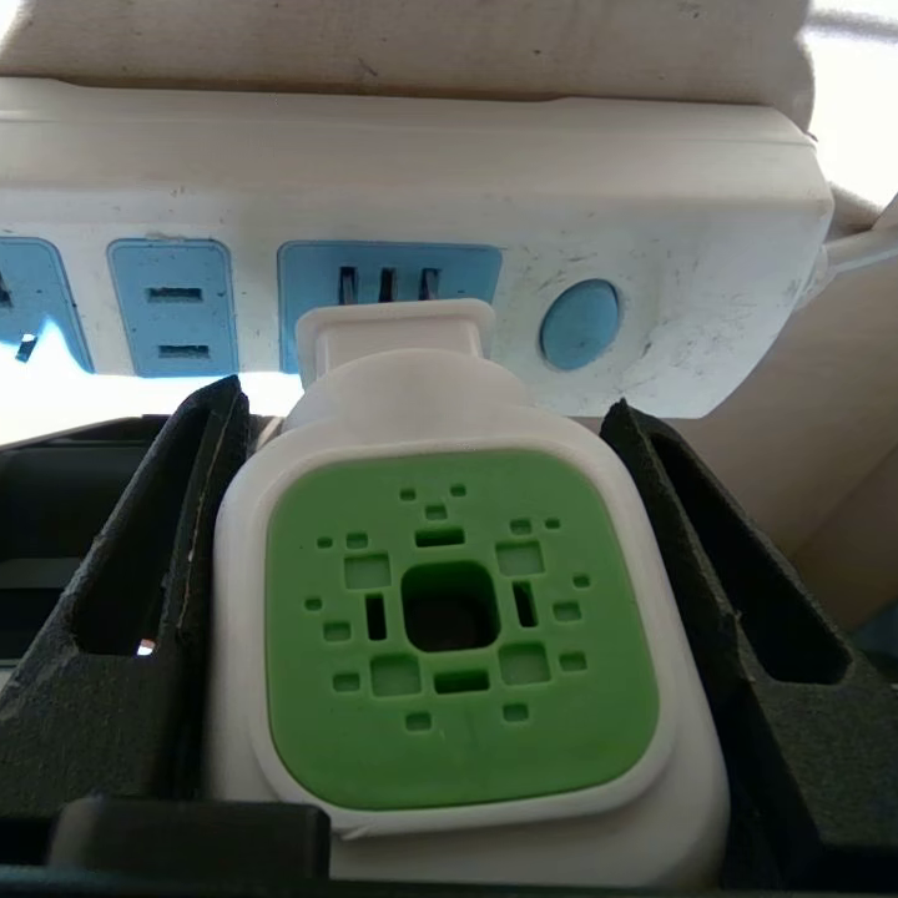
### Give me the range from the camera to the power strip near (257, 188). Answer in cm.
~15.1 centimeters

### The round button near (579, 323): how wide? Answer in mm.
~17 millimeters

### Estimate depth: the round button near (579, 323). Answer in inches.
~6.8 inches

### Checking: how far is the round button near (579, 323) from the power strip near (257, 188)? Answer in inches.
~2.9 inches

